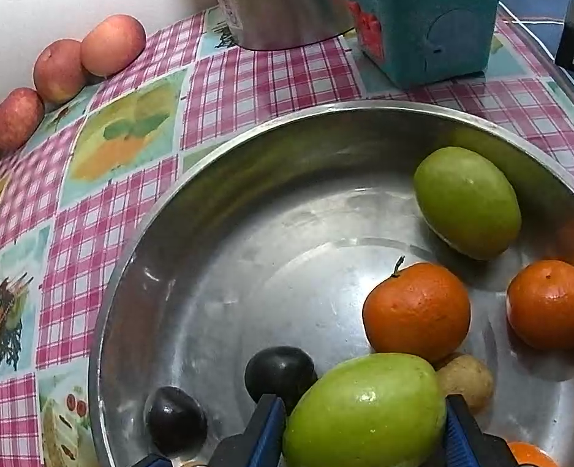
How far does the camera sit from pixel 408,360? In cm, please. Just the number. 9.7
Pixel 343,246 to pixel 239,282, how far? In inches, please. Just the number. 2.1
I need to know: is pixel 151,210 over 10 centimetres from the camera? Yes
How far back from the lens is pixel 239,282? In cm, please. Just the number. 17.8
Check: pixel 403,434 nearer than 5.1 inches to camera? Yes
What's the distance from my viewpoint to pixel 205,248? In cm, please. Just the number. 18.5
